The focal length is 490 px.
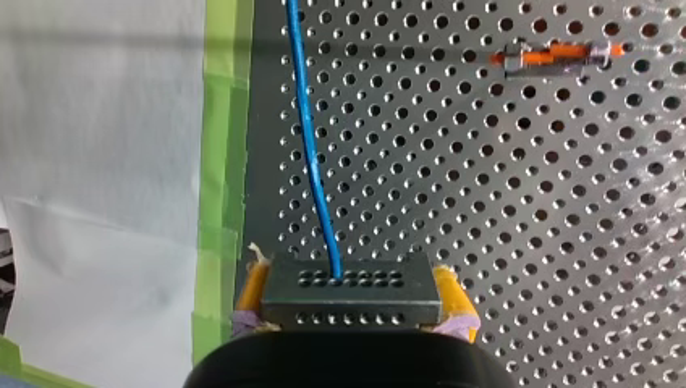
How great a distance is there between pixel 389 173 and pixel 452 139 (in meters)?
0.051

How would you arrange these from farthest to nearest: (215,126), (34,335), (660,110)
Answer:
(34,335), (215,126), (660,110)

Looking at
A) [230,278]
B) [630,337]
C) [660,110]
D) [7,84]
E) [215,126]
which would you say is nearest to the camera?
[660,110]

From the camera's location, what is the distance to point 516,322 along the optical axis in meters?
0.355

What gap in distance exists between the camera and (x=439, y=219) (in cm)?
35.1

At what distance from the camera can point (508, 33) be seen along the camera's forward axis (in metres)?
0.305

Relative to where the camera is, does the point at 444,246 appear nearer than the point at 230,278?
Yes

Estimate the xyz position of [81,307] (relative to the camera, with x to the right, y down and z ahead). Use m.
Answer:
(-0.273, 0.104, 0.508)

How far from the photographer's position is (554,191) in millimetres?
322

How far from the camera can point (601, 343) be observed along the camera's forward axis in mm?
339

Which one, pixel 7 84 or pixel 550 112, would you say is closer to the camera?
pixel 550 112

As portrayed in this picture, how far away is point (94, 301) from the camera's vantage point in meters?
0.498

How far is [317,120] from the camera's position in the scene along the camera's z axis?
1.183 feet

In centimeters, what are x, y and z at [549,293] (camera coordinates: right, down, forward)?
(14.2, 6.0, 34.1)

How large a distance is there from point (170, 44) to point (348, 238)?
20.9 cm

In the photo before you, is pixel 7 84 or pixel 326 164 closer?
pixel 326 164

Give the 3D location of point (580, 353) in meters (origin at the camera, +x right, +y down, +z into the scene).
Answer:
(0.168, 0.104, 0.350)

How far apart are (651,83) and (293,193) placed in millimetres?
249

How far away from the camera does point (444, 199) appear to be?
0.347 m

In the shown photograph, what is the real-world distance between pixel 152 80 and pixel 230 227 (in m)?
0.137

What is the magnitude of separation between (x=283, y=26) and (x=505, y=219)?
0.207 metres

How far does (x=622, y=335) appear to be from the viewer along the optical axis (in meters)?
0.333

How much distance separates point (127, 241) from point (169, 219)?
61 millimetres
